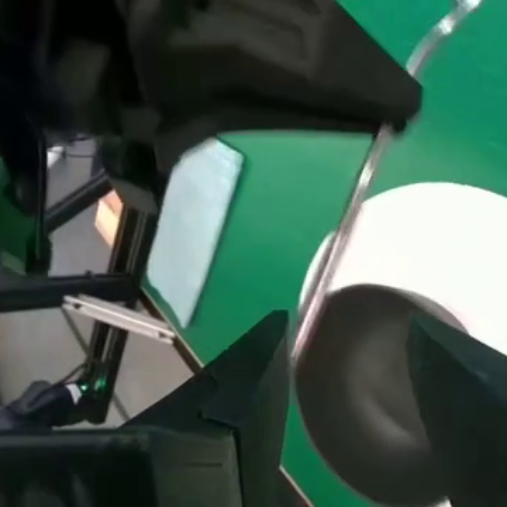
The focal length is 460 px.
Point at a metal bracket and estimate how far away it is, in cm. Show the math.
Location: (110, 314)
Endpoints: (65, 298), (174, 336)
Span in the image = √((174 - 65)² + (336 - 298)²) = 115 px
Actual span ≈ 15.2 cm
Depth = focal length · actual span / span in the image = 460 · 15.2 / 115 = 60.8 cm
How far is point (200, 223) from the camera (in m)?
0.55
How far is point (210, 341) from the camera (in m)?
0.56
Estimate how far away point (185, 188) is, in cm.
56.6
